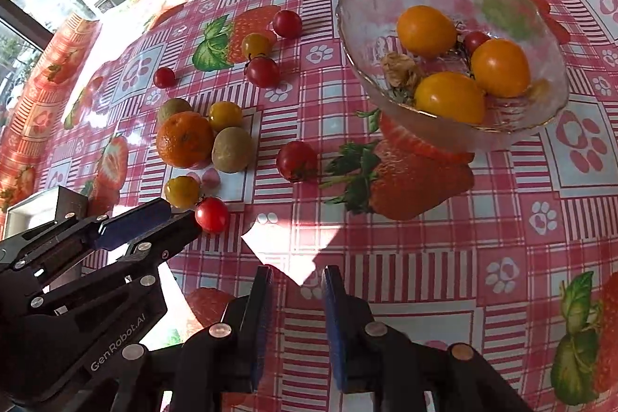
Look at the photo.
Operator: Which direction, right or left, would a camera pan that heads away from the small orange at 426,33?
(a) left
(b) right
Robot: a
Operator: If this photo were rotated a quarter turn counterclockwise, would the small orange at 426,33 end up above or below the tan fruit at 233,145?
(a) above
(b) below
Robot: a
